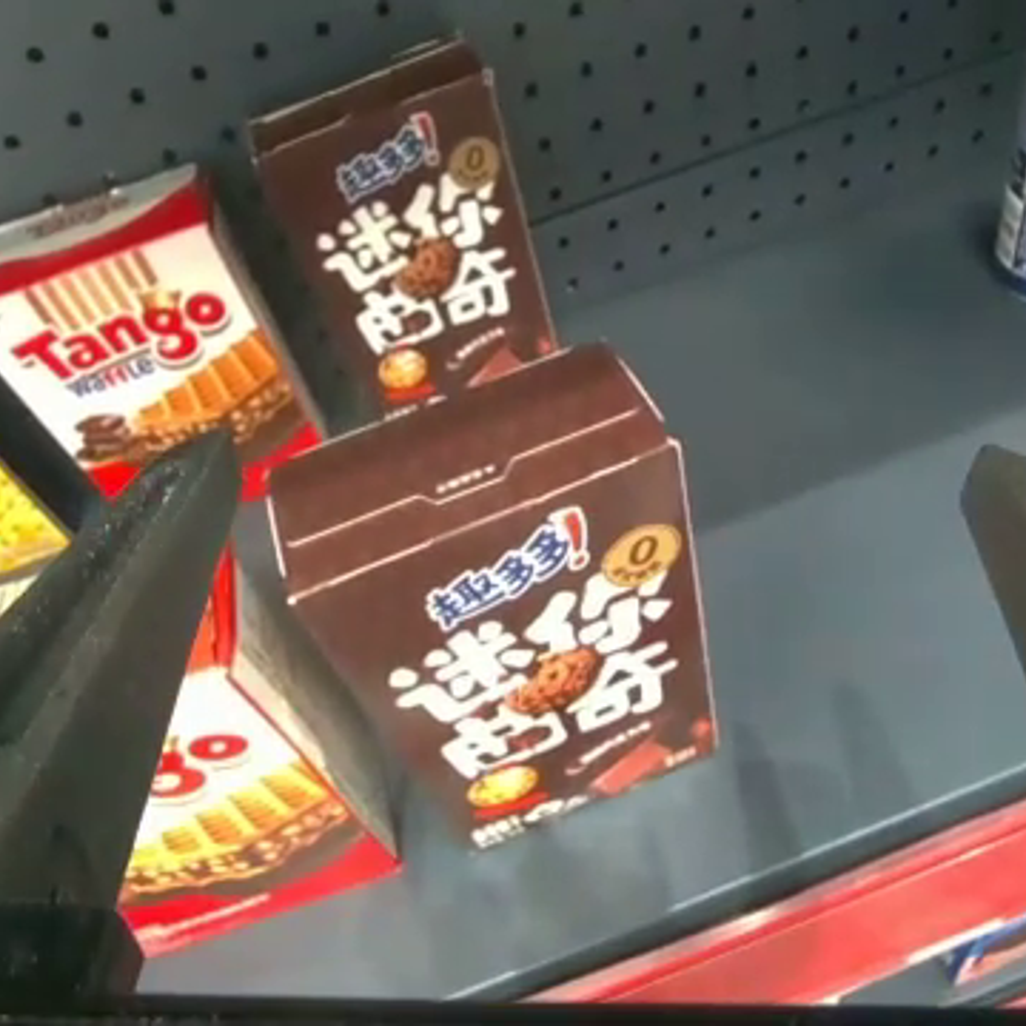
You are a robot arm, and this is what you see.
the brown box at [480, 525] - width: 4 in
